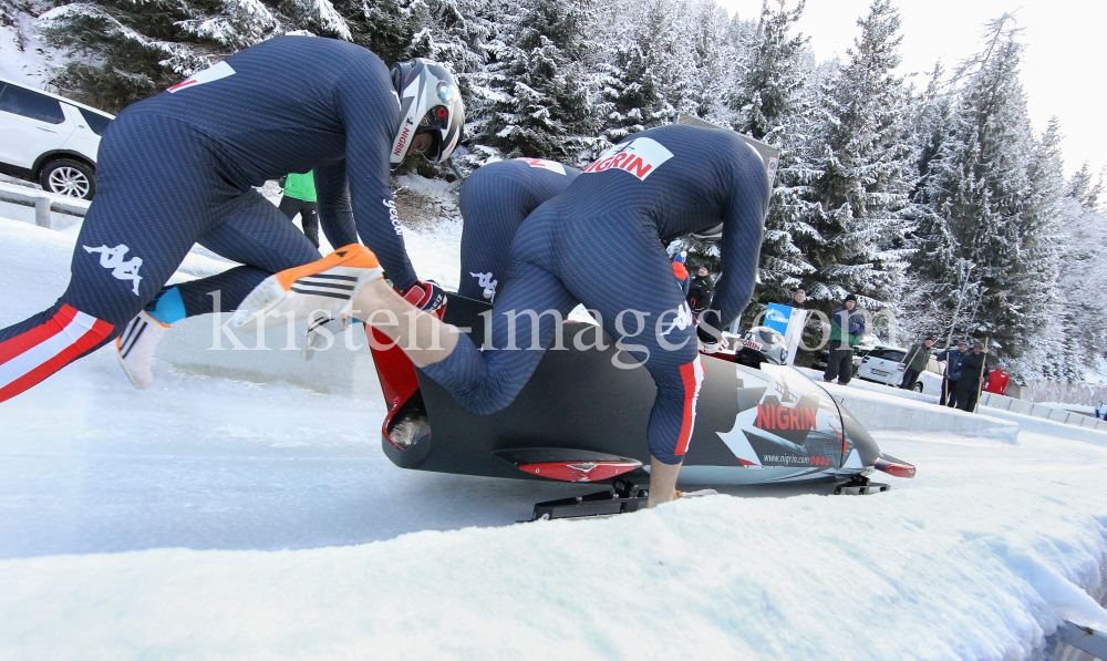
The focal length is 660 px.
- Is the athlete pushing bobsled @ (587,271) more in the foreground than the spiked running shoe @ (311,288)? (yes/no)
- No.
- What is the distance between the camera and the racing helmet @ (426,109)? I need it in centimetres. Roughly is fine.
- I'd say 178 centimetres.
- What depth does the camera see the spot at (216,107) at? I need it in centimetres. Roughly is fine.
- 152 centimetres.
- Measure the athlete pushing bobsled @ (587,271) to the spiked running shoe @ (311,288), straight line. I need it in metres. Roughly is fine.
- approx 0.66 metres
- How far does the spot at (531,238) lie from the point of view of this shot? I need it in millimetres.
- 1732 millimetres.
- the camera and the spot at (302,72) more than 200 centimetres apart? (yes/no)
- No.
